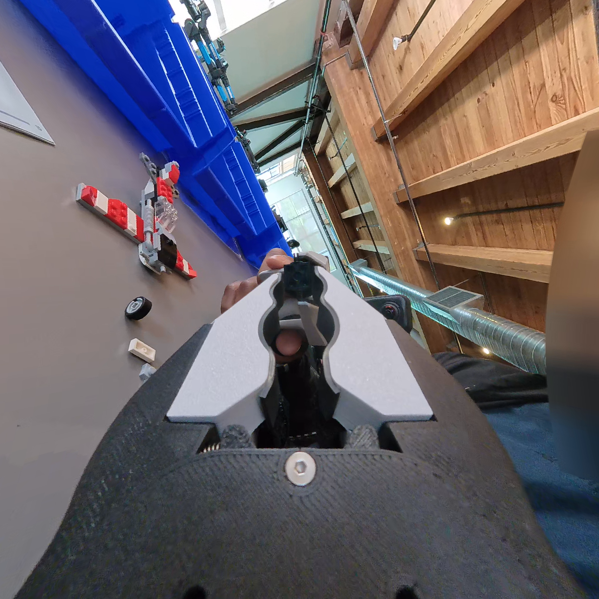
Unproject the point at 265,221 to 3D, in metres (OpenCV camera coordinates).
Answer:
(-0.076, -0.172, 0.552)

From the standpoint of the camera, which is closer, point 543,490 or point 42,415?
point 42,415

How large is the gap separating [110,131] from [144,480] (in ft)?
1.043

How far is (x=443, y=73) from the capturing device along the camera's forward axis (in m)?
2.793

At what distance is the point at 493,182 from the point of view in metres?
3.053

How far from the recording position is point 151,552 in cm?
4.1

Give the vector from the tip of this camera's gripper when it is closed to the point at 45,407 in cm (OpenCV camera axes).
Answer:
(-9.8, 5.7, -5.6)

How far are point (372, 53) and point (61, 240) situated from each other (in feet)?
18.666

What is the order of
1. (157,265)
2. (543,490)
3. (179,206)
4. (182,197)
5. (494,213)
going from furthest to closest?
(494,213) > (182,197) > (179,206) > (543,490) > (157,265)

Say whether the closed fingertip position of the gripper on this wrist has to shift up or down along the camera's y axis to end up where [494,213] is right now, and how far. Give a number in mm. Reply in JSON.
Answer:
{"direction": "up", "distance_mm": 1095}

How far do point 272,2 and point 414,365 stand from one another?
495.6cm

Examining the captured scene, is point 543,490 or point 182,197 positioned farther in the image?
point 182,197

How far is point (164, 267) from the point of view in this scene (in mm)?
203

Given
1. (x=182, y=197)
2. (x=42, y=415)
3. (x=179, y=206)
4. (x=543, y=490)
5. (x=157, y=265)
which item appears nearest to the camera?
(x=42, y=415)

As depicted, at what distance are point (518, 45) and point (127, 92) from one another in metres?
3.488

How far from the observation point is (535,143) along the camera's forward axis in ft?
7.035

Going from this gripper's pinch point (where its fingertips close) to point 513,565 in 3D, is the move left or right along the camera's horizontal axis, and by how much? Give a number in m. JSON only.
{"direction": "right", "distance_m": 0.033}

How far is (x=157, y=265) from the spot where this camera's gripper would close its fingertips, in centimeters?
12.1

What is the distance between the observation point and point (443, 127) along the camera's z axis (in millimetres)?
3364

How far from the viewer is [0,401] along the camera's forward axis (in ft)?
0.279

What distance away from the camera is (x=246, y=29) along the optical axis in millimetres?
3393

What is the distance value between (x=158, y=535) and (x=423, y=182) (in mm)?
4654

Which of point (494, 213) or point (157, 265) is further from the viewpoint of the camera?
point (494, 213)

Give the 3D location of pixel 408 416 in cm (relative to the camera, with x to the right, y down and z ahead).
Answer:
(2.8, 3.0, 6.4)

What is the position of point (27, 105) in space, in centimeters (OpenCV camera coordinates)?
(-16.9, -12.1, 15.7)

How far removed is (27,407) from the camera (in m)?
0.091

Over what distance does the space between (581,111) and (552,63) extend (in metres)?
0.466
